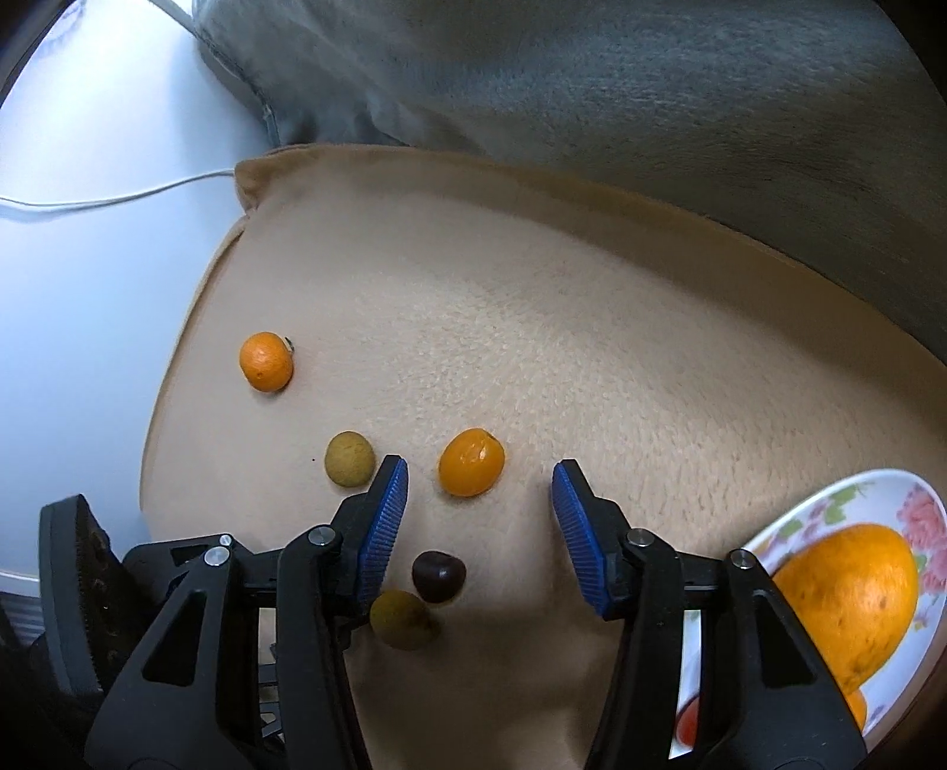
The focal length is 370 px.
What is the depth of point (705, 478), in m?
0.116
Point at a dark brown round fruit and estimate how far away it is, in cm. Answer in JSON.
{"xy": [438, 576], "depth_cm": 13.0}
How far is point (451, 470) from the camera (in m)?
0.138
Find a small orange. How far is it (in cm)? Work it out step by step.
Pixel: (472, 461)
Endpoints: (445, 447), (495, 480)
Size in the image = sqrt((495 - 445)**2 + (480 - 447)**2) = 60 px
Actual size ~ 2.3 cm
Distance = focal length * actual size / size in the image = 370 * 2.3 / 60 = 14.2 cm
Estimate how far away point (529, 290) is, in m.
0.160
